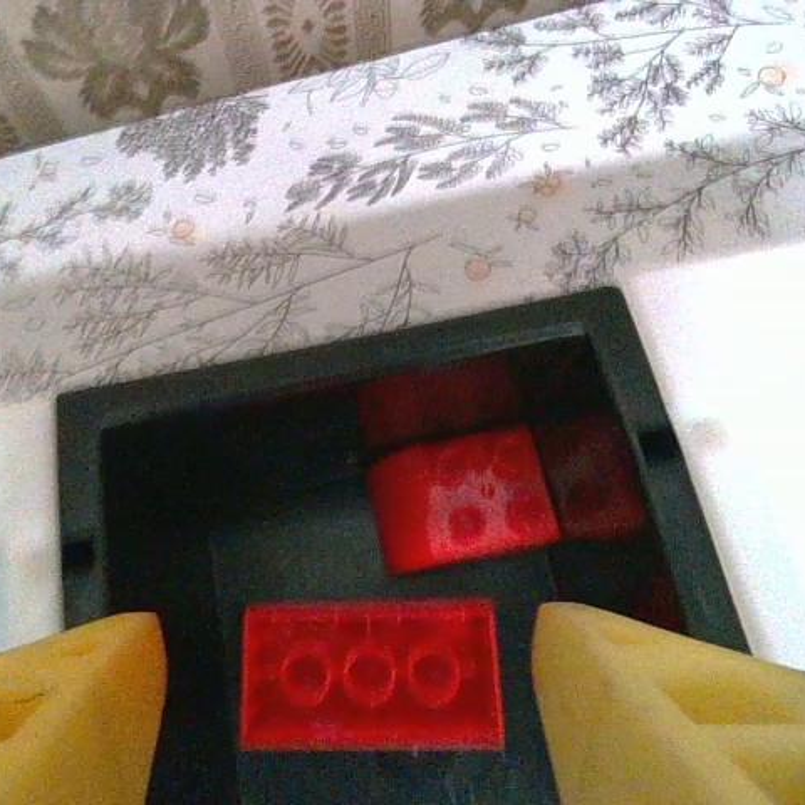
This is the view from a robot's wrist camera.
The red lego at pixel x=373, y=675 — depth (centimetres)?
Roughly 15.2 cm.
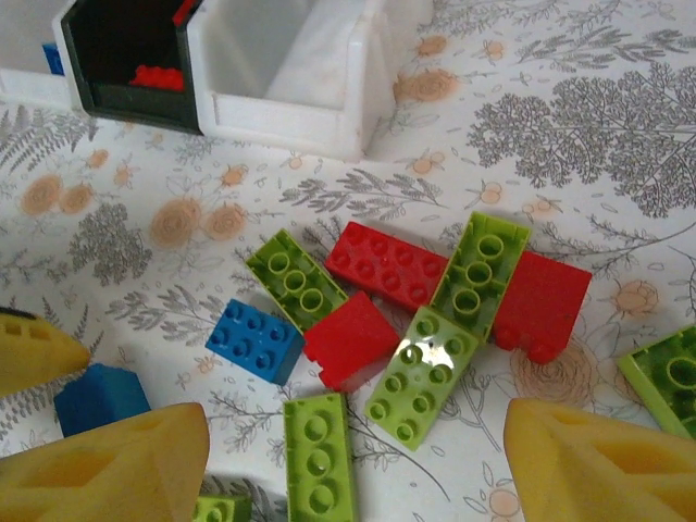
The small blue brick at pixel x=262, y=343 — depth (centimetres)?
Roughly 23.1 cm.
